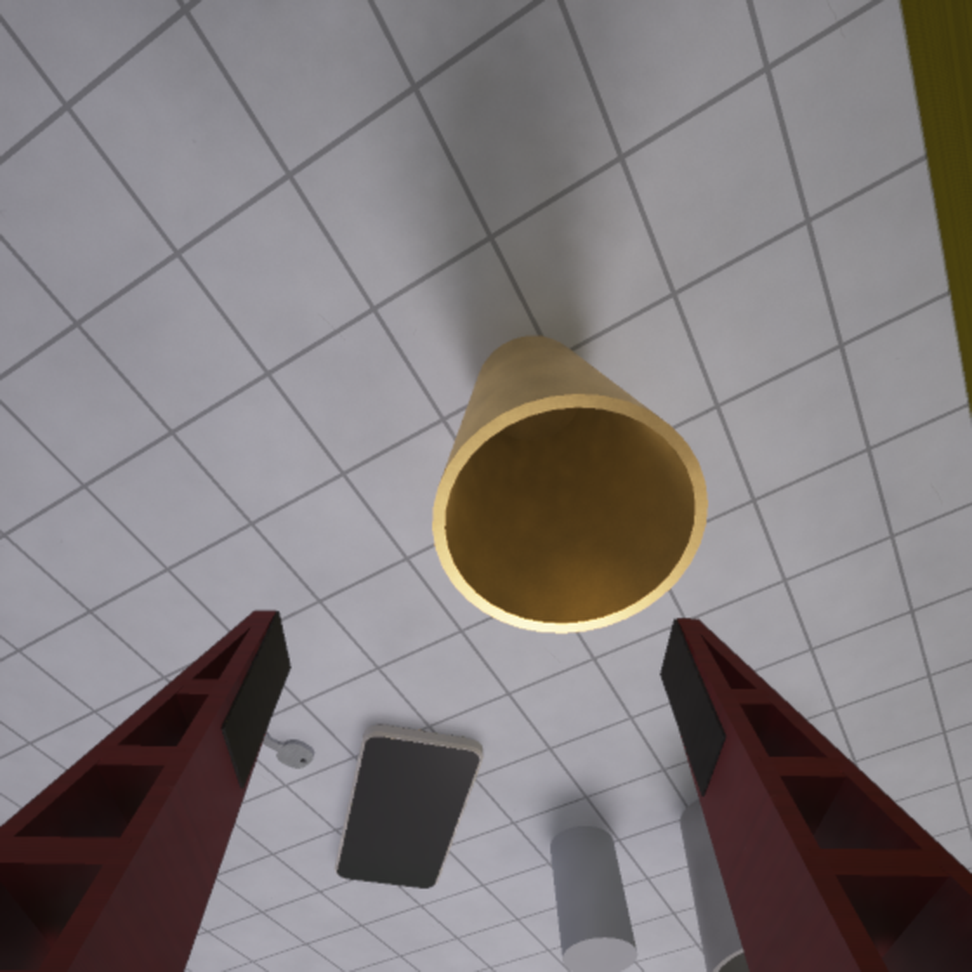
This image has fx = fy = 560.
Query: How much approach distance remains between the fingertips and the cup located at 564,495, in cm?
Result: 8.4 cm.
Query: Relative to where the hand is now, is the cup located at 564,495 left or right?
Result: Right.
Query: Which way, and how far, should the hand shift sideways to be centered on the cylinder, in cm?
Result: 6.4 cm right.
Query: left/right + up/down from the gripper axis to the key
(in cm)
Result: 11.4 cm left and 21.0 cm down.
Query: I need to line up with the phone. How far sideways, in cm?
Result: 4.8 cm left.
Query: Fingers closer to pixel 736,462 or pixel 59,519?
Result: Pixel 736,462.
Query: How far apart are the jaw tips and pixel 184,434, in cm?
Result: 18.5 cm.
Query: fingertips to the key, forward component along the gripper's pointing direction only, in cm?
Result: 12.0 cm.
